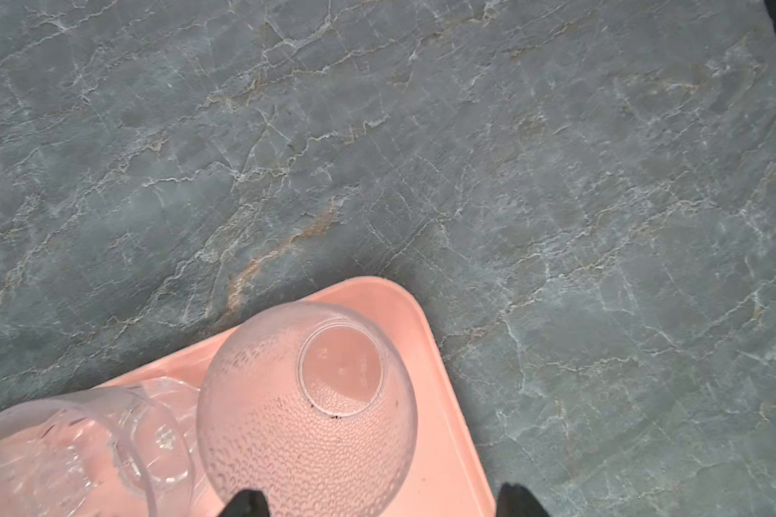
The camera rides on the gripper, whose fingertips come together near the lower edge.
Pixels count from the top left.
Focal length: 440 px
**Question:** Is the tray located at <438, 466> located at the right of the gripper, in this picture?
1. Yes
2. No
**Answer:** 1

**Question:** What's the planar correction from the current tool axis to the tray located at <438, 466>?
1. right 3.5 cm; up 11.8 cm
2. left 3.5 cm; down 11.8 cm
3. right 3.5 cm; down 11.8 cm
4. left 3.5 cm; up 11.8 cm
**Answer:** 3

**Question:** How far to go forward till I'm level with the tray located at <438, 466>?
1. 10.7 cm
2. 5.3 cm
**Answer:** 1

